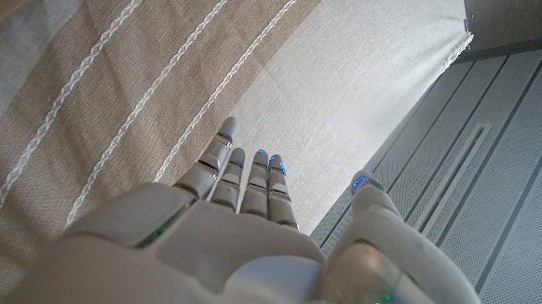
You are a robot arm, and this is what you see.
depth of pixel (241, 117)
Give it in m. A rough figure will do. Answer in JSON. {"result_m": 0.53}
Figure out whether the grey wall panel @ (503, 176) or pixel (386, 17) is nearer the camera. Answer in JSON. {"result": "pixel (386, 17)"}
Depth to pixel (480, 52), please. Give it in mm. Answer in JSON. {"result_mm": 1447}
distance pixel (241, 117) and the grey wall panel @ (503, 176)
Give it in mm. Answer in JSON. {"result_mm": 1242}
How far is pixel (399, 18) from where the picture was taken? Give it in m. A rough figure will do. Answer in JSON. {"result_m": 0.68}
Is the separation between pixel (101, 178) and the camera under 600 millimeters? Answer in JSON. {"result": true}
